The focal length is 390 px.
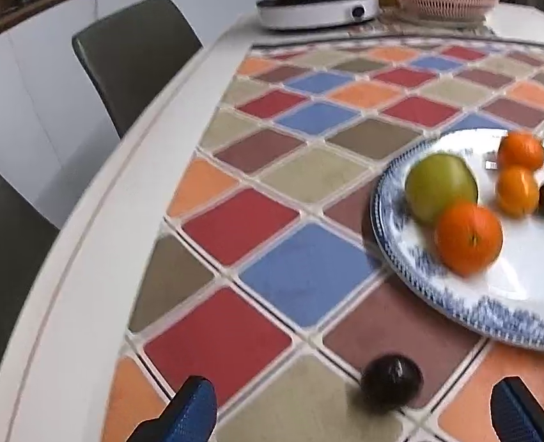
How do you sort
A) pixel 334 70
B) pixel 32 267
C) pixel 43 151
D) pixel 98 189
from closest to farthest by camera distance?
pixel 98 189, pixel 334 70, pixel 32 267, pixel 43 151

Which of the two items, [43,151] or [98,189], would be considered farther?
[43,151]

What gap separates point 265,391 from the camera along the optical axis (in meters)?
0.19

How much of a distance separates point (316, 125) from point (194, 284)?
210mm

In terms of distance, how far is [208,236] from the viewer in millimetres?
285

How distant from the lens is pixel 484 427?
0.14 meters

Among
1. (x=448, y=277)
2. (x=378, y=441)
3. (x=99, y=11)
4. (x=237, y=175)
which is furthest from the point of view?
(x=99, y=11)

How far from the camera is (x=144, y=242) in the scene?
298 mm

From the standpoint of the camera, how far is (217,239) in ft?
0.92

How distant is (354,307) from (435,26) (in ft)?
2.21

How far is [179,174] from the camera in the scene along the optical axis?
36.3 cm

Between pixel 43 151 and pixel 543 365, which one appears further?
pixel 43 151

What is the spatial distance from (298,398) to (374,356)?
4.5 cm

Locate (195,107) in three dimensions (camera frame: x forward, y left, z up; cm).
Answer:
(48.7, 10.2, 14.5)

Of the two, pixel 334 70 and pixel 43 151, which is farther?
pixel 43 151

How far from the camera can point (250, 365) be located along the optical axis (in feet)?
0.65

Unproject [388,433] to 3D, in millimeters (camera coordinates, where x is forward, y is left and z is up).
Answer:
(155, -51, -97)

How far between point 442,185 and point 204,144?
0.25 meters

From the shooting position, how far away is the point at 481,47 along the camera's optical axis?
0.54m

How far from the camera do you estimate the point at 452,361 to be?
173 mm

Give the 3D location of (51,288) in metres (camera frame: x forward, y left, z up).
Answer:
(0.285, 0.185, -0.047)

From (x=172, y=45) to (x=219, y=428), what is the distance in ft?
2.84

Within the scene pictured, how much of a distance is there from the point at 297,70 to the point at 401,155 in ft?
0.94
